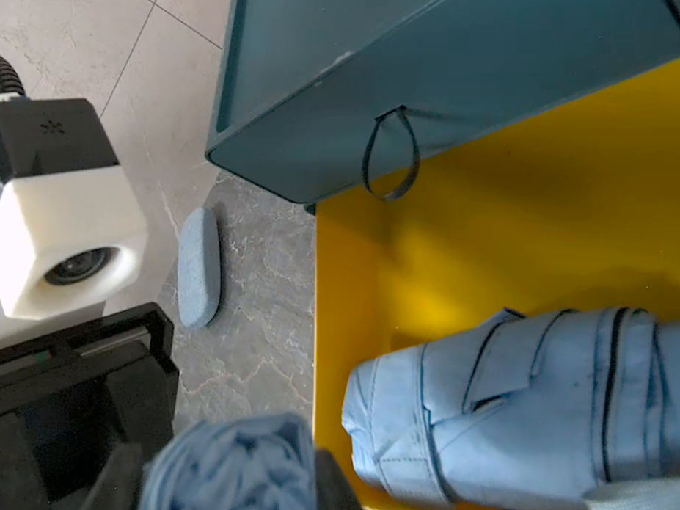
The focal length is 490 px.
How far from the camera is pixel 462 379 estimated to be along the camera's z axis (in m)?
0.25

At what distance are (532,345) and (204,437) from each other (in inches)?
7.54

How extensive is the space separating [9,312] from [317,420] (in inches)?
8.06

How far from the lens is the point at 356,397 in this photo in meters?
0.29

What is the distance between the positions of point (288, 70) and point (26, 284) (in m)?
0.16

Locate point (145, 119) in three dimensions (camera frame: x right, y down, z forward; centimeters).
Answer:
(-28.6, -18.5, 66.8)

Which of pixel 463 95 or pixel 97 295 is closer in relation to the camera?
pixel 97 295

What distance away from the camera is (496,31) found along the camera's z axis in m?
0.18

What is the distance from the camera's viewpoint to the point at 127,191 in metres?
0.11

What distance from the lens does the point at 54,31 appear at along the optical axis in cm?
55.4

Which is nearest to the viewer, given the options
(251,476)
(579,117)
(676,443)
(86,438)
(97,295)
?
(251,476)

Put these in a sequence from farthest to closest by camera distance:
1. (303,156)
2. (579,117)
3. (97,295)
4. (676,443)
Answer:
(303,156), (579,117), (676,443), (97,295)

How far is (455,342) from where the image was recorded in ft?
0.87

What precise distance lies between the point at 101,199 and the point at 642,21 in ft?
0.58

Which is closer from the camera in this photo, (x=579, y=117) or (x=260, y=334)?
(x=579, y=117)

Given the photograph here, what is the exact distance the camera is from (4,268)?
0.318 ft

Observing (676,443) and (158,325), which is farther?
(676,443)

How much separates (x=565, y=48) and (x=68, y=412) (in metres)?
0.20

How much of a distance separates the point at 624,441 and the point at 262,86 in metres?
0.19

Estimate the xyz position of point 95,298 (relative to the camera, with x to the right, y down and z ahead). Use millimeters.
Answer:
(-61, 10, 115)

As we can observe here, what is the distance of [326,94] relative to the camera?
0.21m

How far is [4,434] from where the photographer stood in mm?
127

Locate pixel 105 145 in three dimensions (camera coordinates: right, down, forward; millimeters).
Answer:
(-58, -25, 111)
